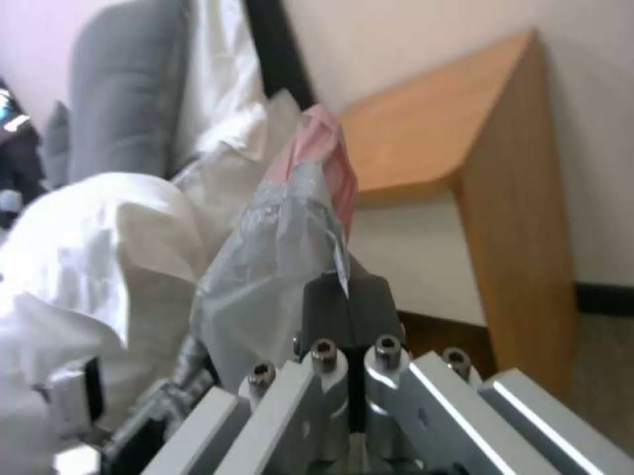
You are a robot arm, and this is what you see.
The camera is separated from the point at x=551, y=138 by 52.7 cm.
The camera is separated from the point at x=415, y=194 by 32.8 cm.
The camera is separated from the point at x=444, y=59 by 59.7 cm.
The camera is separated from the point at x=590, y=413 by 53.0 cm.
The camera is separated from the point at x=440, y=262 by 38.1 cm.
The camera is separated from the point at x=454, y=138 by 35.4 cm.
